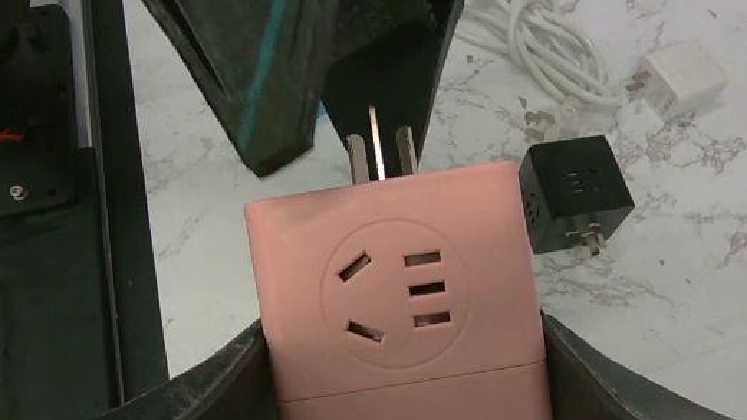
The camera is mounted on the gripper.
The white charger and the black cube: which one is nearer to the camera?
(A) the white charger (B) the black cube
B

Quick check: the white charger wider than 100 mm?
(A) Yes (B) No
B

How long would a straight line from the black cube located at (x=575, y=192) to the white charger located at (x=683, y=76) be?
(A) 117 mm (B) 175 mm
B

